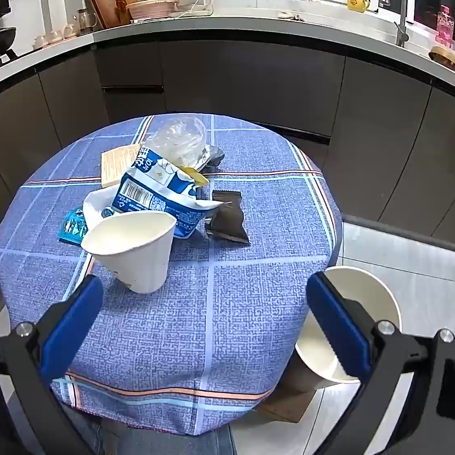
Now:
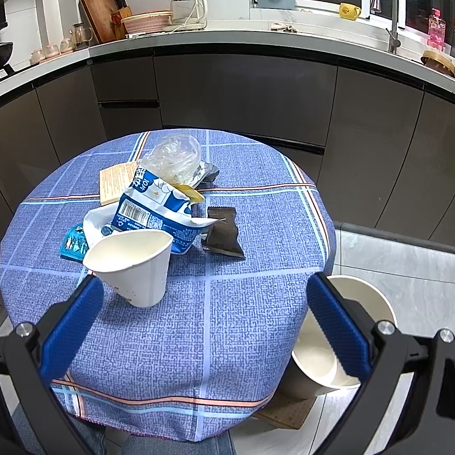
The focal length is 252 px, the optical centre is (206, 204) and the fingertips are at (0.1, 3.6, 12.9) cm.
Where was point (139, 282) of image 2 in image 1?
[140, 266]
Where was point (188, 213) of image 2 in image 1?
[192, 195]
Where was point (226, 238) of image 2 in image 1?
[231, 222]
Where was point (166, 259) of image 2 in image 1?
[168, 243]
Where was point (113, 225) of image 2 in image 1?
[113, 206]
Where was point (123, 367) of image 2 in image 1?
[120, 356]
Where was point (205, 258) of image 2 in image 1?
[209, 243]
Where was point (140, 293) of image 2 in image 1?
[141, 278]
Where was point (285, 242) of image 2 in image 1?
[291, 229]
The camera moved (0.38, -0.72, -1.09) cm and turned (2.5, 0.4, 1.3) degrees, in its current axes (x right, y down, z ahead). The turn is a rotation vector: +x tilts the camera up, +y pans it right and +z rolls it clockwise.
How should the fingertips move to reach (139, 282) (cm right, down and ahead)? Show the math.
Same point in image 1: (140, 266)
Lens distortion: small
Without the rotation = (140, 266) rotated by (-2.5, -0.4, -1.3) degrees = (139, 279)
Shift in y = 279 − 282 = -3 px, too small to triangulate
Depth by eye ≈ 22.7 cm
Right of the camera ≈ -6.4 cm
Down from the camera ≈ 7.5 cm
Offset = (right, down, depth) − fingertips = (-6.4, 7.5, 22.7) − (0.1, 3.6, 12.9) = (-6.5, 3.9, 9.8) cm
Is that point where the fingertips would close? no
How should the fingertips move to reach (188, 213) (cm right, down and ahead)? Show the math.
Same point in image 1: (192, 195)
Lens distortion: small
Without the rotation = (192, 195) rotated by (-2.5, -0.4, -1.3) degrees = (190, 206)
Shift in y = 206 − 213 = -7 px, too small to triangulate
Depth by eye ≈ 25.9 cm
Right of the camera = (x − centre x) × depth / focal length = (188 − 206) × 25.9 / 252 = -1.8 cm
Down from the camera = (y − centre y) × depth / focal length = (213 − 204) × 25.9 / 252 = 0.9 cm
Offset = (right, down, depth) − fingertips = (-1.8, 0.9, 25.9) − (0.1, 3.6, 12.9) = (-1.9, -2.7, 13.0) cm
Is that point where the fingertips would close? no
